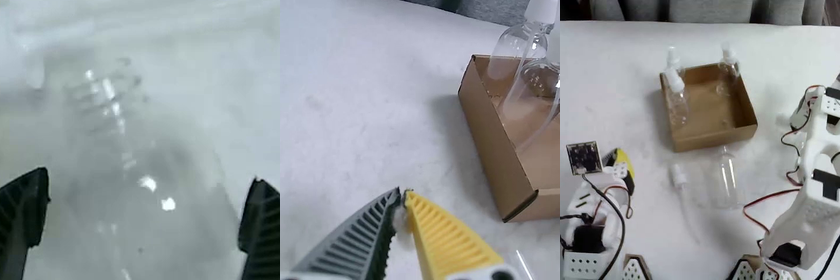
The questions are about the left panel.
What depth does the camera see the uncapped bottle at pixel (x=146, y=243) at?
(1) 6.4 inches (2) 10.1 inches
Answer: 1
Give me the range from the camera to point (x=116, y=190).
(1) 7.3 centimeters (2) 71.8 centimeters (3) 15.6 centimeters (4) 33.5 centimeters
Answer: 3
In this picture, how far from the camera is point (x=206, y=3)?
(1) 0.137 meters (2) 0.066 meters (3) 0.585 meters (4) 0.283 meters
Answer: 1
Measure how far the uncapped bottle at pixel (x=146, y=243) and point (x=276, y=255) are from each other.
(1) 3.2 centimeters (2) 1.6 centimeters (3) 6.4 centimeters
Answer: 3
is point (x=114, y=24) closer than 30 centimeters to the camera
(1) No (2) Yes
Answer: 2
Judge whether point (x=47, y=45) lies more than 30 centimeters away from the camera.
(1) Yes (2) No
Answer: 2
